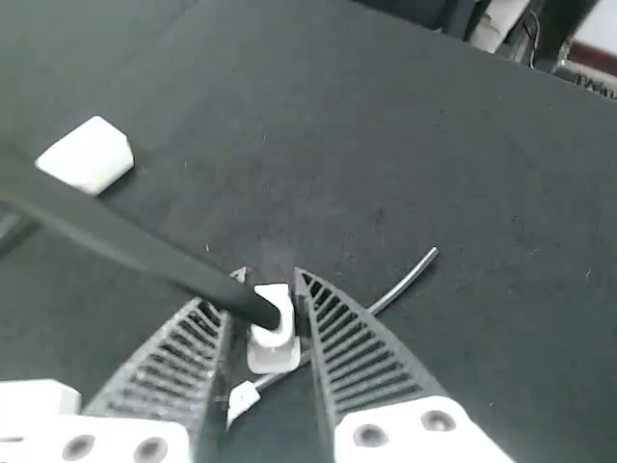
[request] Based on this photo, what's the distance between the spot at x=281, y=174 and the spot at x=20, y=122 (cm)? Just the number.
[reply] 18.1
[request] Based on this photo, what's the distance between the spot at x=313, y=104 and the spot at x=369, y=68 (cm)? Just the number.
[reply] 6.1
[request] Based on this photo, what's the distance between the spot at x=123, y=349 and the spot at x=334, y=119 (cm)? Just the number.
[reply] 20.2
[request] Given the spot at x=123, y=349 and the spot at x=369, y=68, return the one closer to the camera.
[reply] spot at x=123, y=349
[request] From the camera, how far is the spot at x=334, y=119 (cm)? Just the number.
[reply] 31.5
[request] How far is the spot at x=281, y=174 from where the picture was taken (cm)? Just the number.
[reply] 28.7
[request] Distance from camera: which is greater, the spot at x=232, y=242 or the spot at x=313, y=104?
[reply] spot at x=313, y=104
